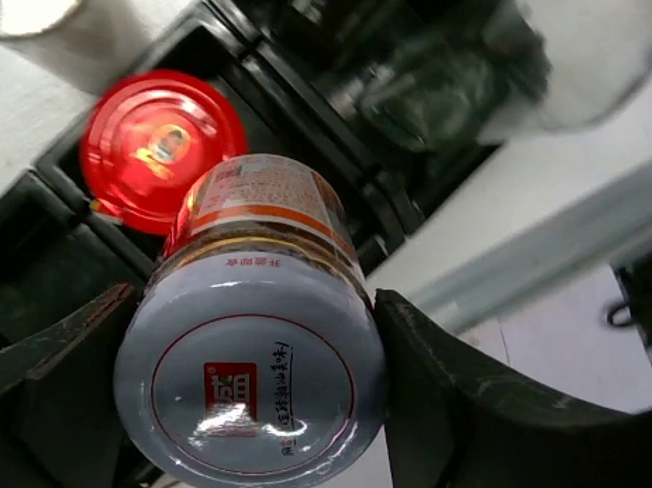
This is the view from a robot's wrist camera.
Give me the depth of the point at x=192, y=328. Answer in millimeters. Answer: 109 millimeters
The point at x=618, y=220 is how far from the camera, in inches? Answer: 15.9 inches
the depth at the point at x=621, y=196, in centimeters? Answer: 40.3 centimeters
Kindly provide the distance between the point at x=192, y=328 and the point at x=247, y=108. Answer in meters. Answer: 0.259 meters
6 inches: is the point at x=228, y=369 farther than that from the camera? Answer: No
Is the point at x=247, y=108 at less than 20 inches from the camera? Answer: Yes
